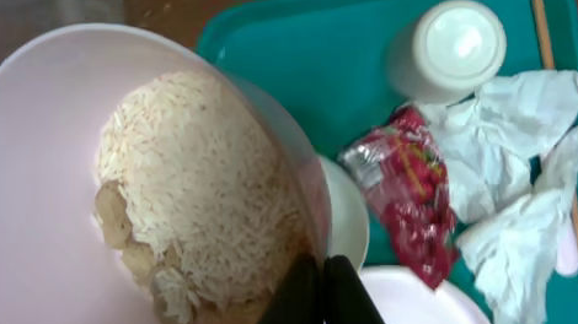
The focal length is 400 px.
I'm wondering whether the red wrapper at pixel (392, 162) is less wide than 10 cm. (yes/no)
Yes.

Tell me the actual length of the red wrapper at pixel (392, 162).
Probably 11.6 cm.

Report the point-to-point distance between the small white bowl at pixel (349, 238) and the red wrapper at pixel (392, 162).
They're about 6.7 cm apart.

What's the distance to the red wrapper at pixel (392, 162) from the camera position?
Roughly 30.9 cm.

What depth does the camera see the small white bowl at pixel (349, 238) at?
About 28.5 cm.

